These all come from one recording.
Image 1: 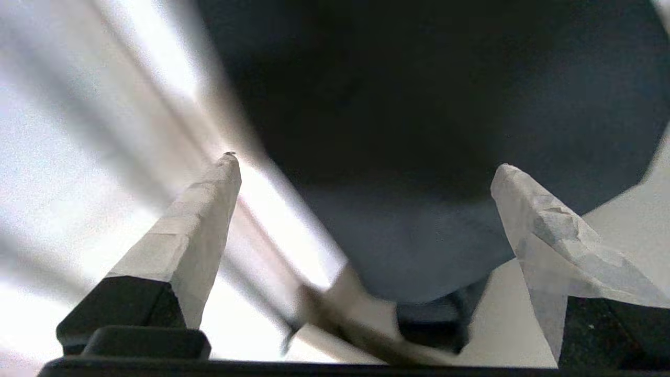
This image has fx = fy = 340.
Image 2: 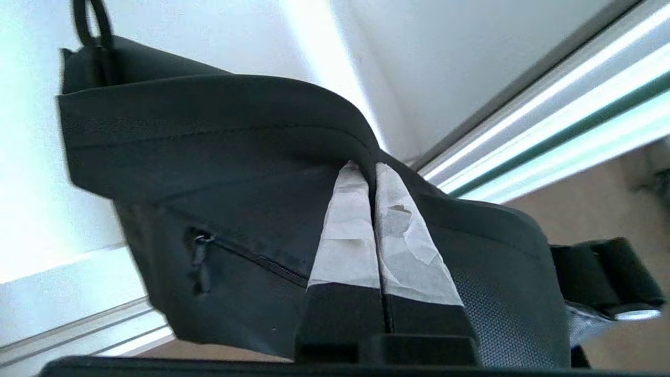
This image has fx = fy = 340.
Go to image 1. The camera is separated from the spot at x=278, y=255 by 21.0 centimeters.
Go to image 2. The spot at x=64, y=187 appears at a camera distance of 38.2 centimeters.
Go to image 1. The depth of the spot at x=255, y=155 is 17.4 centimeters.
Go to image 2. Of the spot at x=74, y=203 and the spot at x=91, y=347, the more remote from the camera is the spot at x=91, y=347.
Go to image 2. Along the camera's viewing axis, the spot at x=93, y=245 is 37.8 centimeters out.
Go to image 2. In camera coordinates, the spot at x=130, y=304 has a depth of 71.2 centimeters.
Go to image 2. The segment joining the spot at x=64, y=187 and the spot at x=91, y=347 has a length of 46.2 centimeters.
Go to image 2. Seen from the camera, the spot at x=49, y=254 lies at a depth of 36.5 centimeters.
